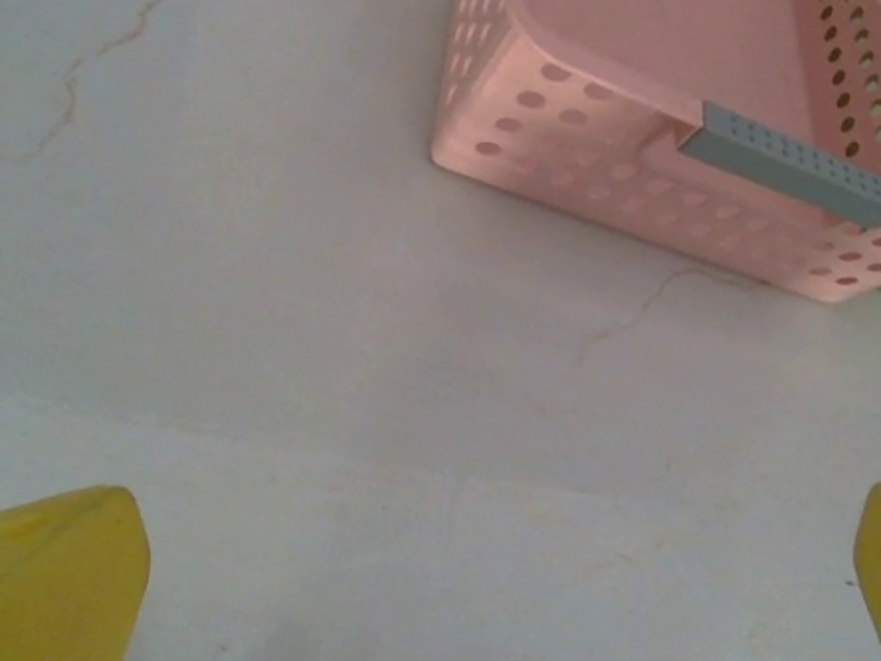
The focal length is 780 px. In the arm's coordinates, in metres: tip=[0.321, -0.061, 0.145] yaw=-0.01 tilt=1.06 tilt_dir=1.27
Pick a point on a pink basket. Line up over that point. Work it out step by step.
Pink basket: pixel (713, 56)
Going straight down, the gripper lands at: (272, 617)
Gap right in the picture ≈ 0.176 m
Gap up in the picture ≈ 0.249 m
Picture right, in the arm's axes = (cos(yaw), sin(yaw)) = (cos(-0.01), sin(-0.01)) = (1.000, -0.010)
Picture up, in the arm's axes = (-sin(yaw), cos(yaw)) = (0.010, 1.000)
Move = gap right × picture right + gap up × picture up = 0.176 × (1.000, -0.010) + 0.249 × (0.010, 1.000) = (0.178, 0.247) m
New position = tip + move = (0.321, -0.061) + (0.178, 0.247) = (0.499, 0.186) m
Length of the move = √(0.178² + 0.247²) = 0.304 m
Lined up to begin with (within 0.02 m)? 0.304 ≥ 0.02, so no
